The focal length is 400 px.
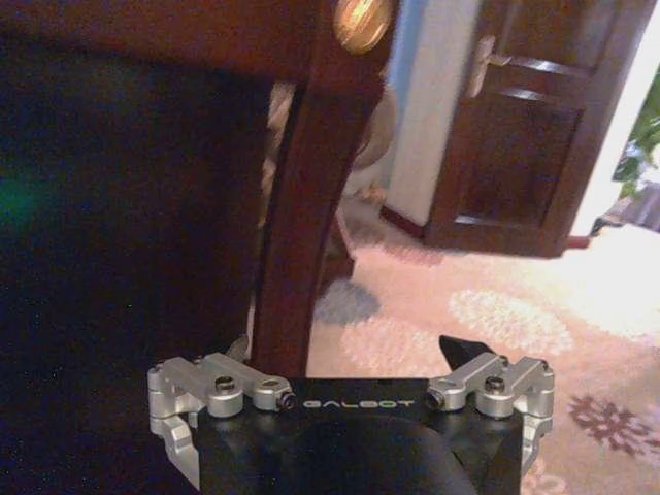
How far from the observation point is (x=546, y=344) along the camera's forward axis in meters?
1.346

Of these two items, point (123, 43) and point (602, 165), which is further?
point (602, 165)

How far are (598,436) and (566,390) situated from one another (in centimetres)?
17.1

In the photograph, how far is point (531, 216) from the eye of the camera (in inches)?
84.88

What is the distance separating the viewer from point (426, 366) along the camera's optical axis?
1131 millimetres

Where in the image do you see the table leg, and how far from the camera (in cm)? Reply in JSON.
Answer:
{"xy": [299, 227], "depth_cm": 42.0}

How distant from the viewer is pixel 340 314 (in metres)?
1.336

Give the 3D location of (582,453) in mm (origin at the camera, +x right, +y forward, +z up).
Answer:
(577, 899, -458)

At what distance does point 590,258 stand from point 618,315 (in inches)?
35.18

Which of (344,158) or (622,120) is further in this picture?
(622,120)

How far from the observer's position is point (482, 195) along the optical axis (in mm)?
2069

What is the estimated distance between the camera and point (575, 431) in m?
0.963

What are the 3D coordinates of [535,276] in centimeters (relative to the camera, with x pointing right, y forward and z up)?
(103.1, 197.0, -13.2)

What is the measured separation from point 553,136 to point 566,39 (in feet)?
1.428

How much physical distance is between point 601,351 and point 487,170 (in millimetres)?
1001

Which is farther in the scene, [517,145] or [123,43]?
[517,145]

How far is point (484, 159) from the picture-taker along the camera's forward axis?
199.6 cm

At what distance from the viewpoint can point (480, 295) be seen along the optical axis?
165.8cm
